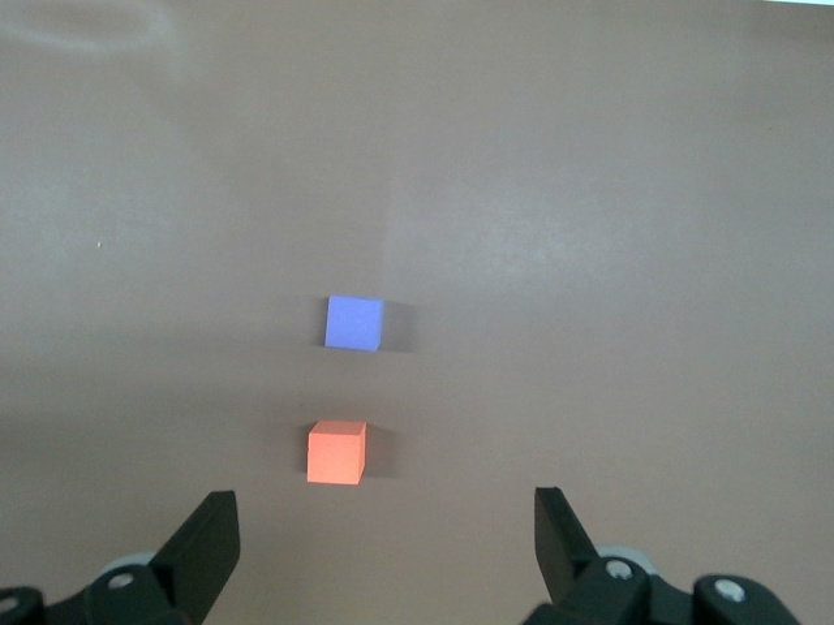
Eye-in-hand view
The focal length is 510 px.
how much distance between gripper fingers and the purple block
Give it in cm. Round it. 44 cm.
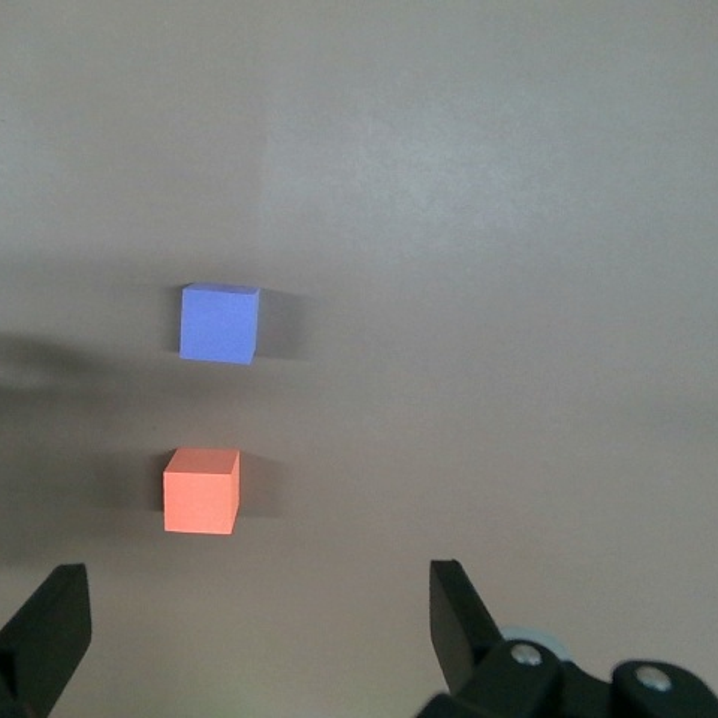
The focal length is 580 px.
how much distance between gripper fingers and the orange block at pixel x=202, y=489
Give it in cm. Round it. 37 cm.
